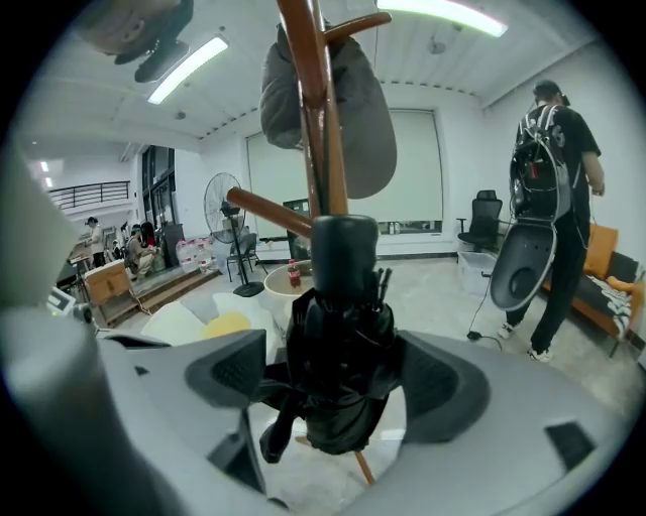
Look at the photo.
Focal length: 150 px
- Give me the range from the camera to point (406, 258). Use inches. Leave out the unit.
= 95.4
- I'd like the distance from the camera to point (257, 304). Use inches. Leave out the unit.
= 44.4
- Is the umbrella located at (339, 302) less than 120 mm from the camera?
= Yep.
